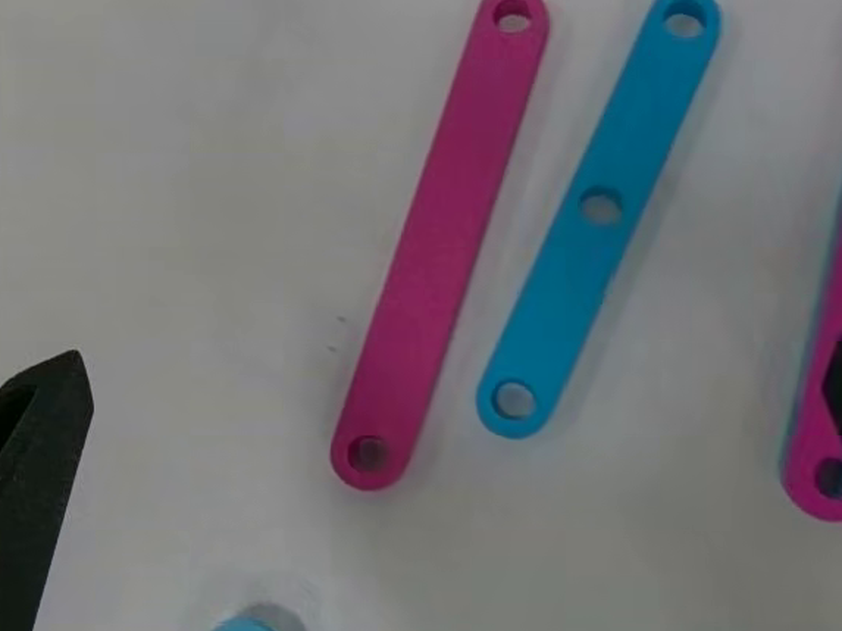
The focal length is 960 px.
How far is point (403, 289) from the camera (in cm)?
22.1
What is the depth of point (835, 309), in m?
0.208
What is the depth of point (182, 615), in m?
0.223
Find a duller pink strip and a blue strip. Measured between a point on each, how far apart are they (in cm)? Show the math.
Duller pink strip: at (440, 243), depth ~ 22.2 cm
Blue strip: at (629, 147), depth ~ 22.3 cm
Offset in the image plane ~ 5.0 cm
Depth offset = 22.3 - 22.2 = 0.1 cm
Total distance = sqrt(offset in the image plane**2 + depth offset**2) = sqrt(5.0**2 + 0.1**2) = 5.0 cm
